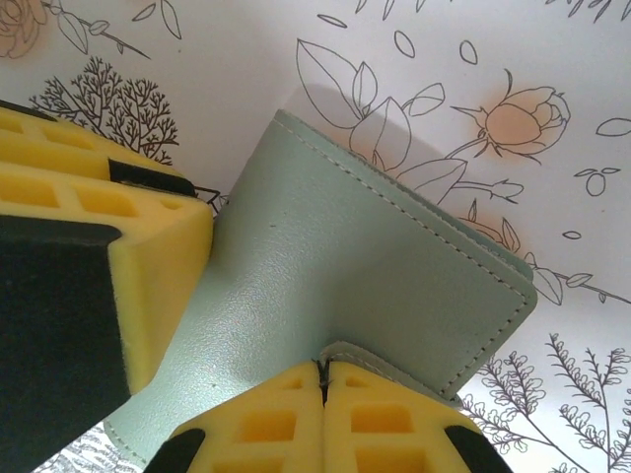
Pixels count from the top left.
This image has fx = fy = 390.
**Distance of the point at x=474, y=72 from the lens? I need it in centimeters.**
Approx. 9.4 cm.

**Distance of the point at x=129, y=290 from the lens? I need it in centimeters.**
Approx. 6.1 cm.

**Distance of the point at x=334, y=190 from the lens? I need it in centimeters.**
Approx. 8.9 cm.

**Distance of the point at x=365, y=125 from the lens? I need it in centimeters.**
Approx. 10.0 cm.

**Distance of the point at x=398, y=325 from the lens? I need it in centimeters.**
Approx. 9.1 cm.

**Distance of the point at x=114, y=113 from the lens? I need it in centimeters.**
Approx. 10.8 cm.

